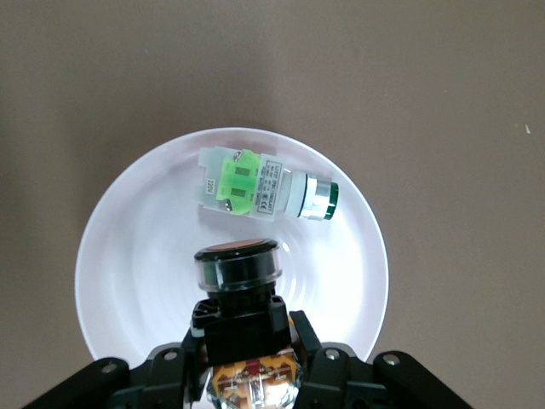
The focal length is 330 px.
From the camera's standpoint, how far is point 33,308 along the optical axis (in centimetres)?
20.3

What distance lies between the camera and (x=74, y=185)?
20.3 centimetres

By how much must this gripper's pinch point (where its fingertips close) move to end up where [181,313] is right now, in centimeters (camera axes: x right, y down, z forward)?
(-4.8, 0.8, 4.4)

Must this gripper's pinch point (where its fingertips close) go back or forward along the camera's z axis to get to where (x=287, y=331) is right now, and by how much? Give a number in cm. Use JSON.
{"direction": "back", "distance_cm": 3.6}

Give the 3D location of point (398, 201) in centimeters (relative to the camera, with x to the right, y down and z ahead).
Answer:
(8.2, -0.3, 21.8)

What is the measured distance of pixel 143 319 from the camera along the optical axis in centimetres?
20.6

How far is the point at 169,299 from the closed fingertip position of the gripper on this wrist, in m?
0.07

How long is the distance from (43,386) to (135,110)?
0.596ft

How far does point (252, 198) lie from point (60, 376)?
166 mm

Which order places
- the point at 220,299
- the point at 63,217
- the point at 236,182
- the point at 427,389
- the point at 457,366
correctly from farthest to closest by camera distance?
the point at 457,366
the point at 63,217
the point at 236,182
the point at 220,299
the point at 427,389

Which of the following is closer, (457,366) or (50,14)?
(50,14)

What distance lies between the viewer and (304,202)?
0.19 m

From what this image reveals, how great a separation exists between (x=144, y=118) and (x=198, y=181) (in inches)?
2.05

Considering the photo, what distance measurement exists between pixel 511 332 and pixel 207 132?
0.24m

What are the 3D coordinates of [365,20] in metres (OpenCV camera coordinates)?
(0.059, -0.121, 0.213)

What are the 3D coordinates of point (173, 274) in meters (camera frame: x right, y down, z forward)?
(-0.064, 0.043, 0.207)

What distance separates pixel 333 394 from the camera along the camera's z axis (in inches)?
3.49

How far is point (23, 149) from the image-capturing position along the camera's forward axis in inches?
7.87

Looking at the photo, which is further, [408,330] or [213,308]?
[408,330]

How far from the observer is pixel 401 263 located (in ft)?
0.72

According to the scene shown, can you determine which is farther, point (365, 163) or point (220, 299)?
point (365, 163)

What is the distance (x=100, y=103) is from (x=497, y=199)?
0.27 metres

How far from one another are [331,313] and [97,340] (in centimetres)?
14.3

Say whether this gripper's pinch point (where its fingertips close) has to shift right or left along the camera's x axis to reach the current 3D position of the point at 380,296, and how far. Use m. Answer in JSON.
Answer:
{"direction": "right", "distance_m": 0.076}

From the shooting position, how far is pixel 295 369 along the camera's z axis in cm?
12.3

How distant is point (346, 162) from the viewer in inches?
8.45

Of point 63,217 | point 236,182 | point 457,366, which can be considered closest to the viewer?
point 236,182
